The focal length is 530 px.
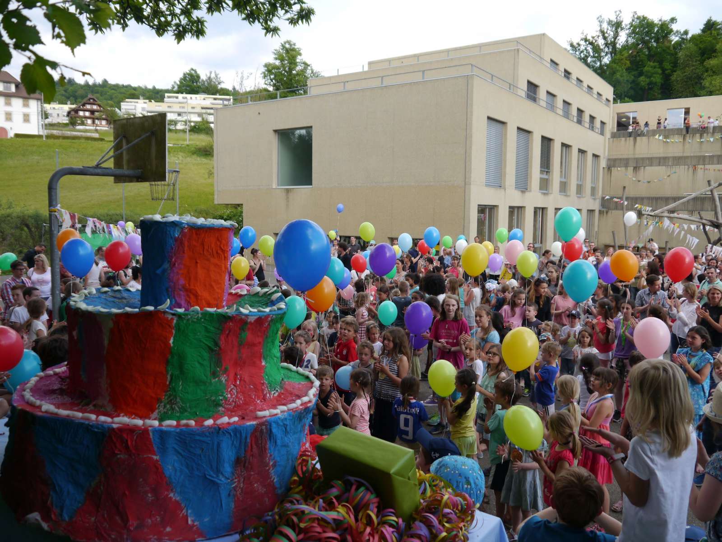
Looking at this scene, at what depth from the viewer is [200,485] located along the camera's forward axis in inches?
109

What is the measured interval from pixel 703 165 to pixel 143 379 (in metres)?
32.7

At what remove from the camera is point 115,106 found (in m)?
77.9

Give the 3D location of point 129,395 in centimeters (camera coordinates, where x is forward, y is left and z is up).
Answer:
(283, 123, -66)

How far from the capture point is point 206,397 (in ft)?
9.45

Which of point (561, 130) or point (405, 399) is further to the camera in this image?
point (561, 130)

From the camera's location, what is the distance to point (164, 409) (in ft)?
9.25

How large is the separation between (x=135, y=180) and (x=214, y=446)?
8.82m

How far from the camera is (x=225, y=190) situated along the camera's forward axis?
23.7 metres

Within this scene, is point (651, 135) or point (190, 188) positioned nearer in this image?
point (651, 135)

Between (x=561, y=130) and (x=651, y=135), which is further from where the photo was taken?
(x=651, y=135)

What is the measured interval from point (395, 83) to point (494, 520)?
1735 cm

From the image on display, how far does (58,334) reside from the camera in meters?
5.52

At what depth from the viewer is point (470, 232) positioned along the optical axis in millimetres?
17516

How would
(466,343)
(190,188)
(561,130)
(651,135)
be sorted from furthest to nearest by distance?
(190,188) > (651,135) > (561,130) > (466,343)

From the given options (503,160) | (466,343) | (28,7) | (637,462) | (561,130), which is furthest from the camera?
(561,130)

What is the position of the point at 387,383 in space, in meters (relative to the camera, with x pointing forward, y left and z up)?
(5.62, -0.28, -1.19)

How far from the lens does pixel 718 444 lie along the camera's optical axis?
390 cm

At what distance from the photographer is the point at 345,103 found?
19.6m

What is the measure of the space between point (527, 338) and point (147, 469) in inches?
143

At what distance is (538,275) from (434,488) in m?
10.4

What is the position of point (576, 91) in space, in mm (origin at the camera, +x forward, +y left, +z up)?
(27531, -11135, 9265)

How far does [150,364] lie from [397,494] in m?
1.45
